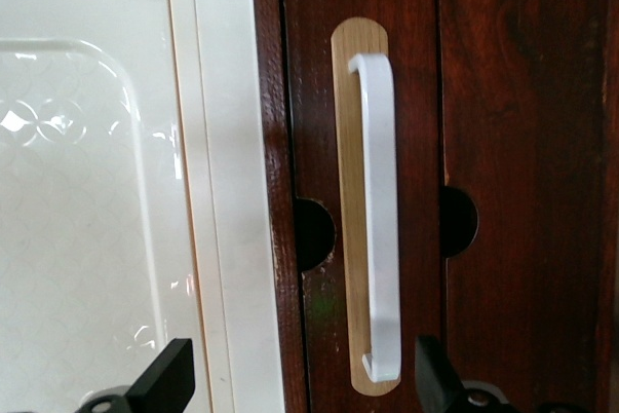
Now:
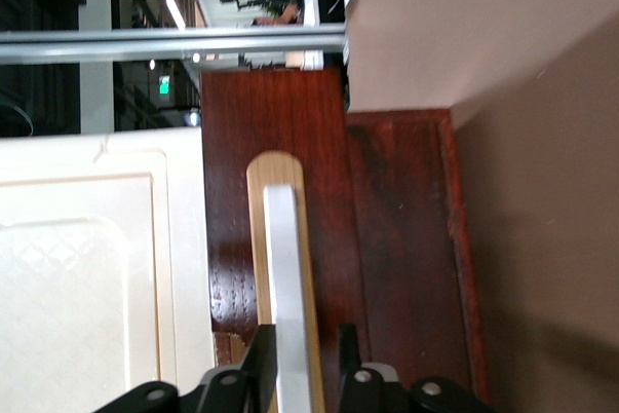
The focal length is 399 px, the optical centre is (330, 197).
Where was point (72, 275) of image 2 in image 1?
[55, 134]
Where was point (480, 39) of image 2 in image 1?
out of view
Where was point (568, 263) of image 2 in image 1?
out of view
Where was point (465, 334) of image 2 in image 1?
[598, 236]
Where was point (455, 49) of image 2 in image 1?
out of view
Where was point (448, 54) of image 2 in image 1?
out of view
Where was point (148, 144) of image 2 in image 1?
out of view
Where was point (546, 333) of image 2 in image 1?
out of view
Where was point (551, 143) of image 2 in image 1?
out of view
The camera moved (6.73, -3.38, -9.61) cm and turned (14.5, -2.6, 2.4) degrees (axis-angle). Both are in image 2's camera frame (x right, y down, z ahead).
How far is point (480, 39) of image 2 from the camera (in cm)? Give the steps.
Same point in image 1: out of view, so can't triangulate
Depth ~ 26.8 cm
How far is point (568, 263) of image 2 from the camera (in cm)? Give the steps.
Same point in image 1: out of view, so can't triangulate
Depth ~ 20.2 cm
